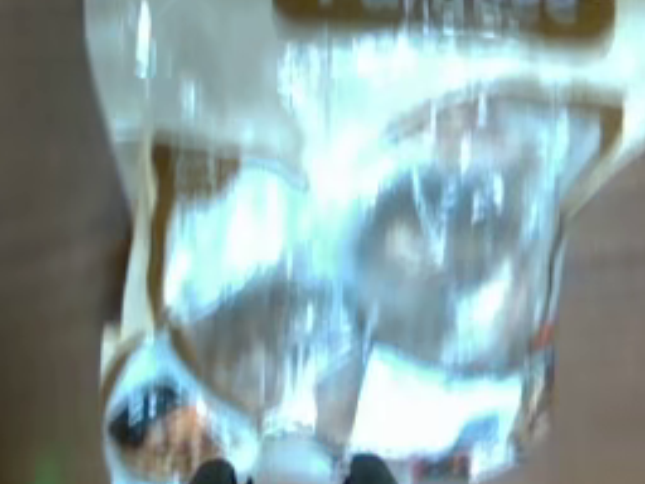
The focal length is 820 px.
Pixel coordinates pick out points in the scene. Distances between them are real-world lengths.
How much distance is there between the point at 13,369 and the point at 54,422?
0.108 feet

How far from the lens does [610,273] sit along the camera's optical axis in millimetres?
259

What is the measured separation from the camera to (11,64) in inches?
7.75

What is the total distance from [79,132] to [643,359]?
202mm

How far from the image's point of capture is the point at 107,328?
26.4cm

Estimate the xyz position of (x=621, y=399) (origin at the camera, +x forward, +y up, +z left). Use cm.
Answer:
(30.4, -5.7, -10.8)

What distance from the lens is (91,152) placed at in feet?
0.710

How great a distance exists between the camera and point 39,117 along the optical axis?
0.208 metres

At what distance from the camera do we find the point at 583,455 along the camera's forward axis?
1.077ft

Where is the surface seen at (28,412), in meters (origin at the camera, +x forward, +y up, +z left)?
(0.294, -0.062, 0.107)

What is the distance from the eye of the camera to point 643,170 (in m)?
0.231

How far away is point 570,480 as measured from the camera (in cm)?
34.1

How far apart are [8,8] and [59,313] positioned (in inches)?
4.19

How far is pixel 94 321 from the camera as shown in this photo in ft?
0.860

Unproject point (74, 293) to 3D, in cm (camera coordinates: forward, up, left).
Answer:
(25.3, -1.6, 7.8)
